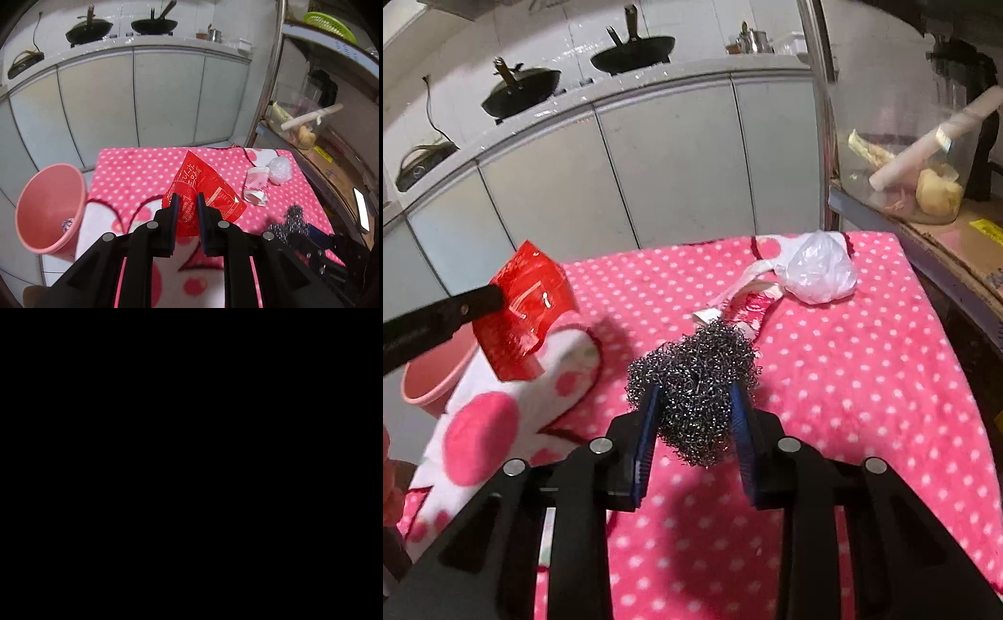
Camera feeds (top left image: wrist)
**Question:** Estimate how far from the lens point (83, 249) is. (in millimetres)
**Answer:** 143 mm

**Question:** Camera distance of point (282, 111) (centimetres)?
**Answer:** 41 cm

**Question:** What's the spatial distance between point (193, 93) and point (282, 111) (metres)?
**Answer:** 0.54 m

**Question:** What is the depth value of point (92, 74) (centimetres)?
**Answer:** 48 cm

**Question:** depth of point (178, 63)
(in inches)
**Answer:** 25 in

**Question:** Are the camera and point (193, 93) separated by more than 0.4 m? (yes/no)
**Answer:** yes

